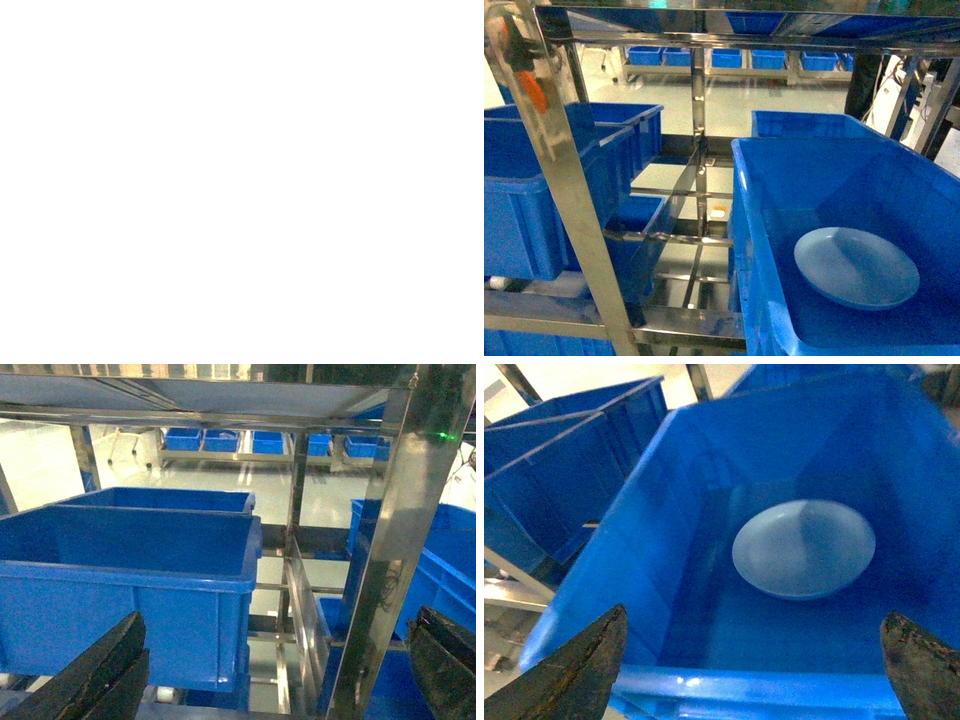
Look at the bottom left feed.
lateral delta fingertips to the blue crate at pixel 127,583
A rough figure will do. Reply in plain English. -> The left-right offset of the blue crate at pixel 127,583 with respect to the end effector is 15 centimetres left.
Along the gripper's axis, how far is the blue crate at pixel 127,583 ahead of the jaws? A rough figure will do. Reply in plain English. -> The approach-axis offset between the TCP and the blue crate at pixel 127,583 is 22 centimetres.
